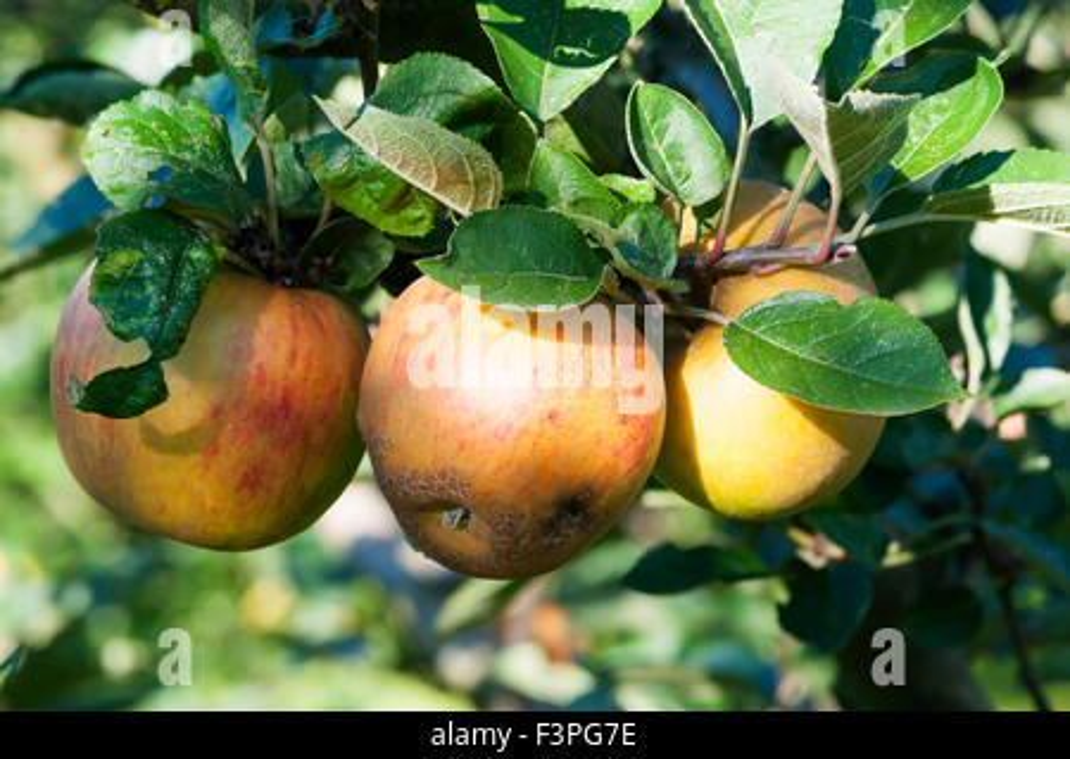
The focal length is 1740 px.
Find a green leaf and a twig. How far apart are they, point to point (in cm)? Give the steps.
Green leaf: pixel (842, 353), depth ≈ 41.3 cm
Twig: pixel (1004, 591), depth ≈ 66.0 cm
Offset across the image ≈ 13.6 cm
Depth offset = 66.0 - 41.3 = 24.7 cm
Distance = √(offset across the image² + depth offset²) = √(13.6² + 24.7²) = 28.2 cm
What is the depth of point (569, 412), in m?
0.42
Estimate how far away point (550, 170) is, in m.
0.42
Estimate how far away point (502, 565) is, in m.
0.44
